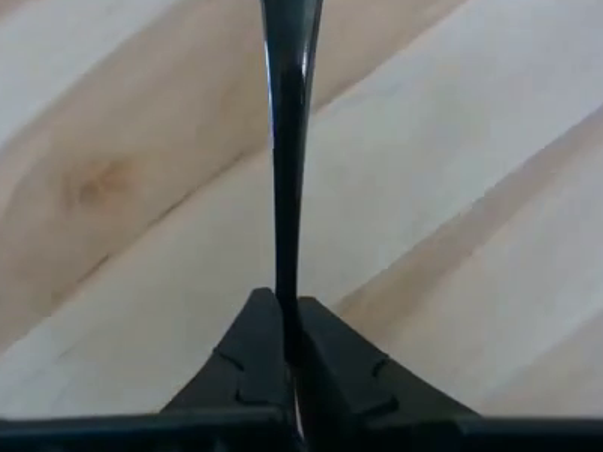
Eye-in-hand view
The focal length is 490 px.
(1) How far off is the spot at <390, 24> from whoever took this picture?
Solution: 124 millimetres
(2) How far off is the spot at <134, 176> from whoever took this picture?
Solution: 119 millimetres
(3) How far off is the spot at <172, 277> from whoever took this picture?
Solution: 122 millimetres
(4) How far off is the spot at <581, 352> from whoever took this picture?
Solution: 139 millimetres
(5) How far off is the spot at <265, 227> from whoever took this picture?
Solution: 124 millimetres
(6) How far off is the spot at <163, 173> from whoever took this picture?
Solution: 120 millimetres
